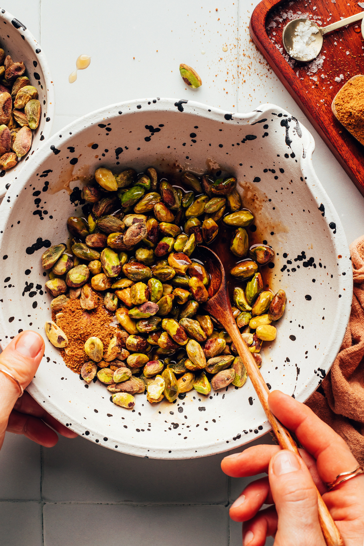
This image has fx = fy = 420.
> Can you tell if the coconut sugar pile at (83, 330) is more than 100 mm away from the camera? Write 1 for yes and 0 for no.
1
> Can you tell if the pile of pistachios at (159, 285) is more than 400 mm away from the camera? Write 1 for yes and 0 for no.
0
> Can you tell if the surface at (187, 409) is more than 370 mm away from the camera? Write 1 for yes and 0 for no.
0
